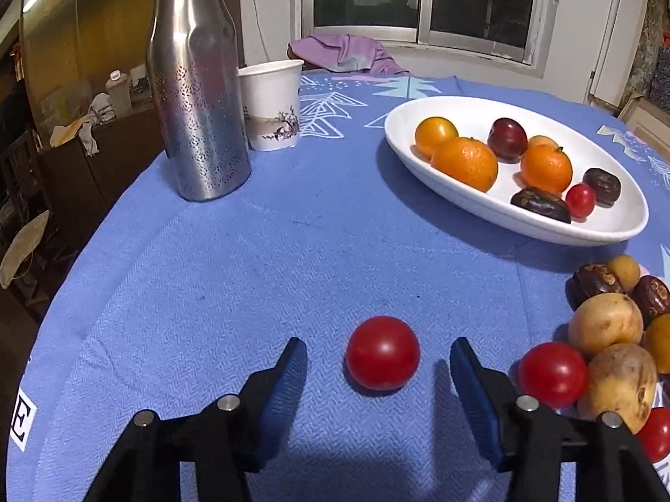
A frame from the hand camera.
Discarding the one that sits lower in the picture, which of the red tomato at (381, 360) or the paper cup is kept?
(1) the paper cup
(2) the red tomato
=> 1
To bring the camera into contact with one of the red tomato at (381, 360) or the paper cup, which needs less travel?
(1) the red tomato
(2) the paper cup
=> 1
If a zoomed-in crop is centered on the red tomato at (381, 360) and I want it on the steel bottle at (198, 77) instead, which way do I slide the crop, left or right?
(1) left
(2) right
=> 1
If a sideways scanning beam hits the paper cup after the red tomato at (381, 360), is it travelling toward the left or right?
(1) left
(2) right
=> 1
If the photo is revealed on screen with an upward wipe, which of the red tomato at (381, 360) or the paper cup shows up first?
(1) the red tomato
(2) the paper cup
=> 1
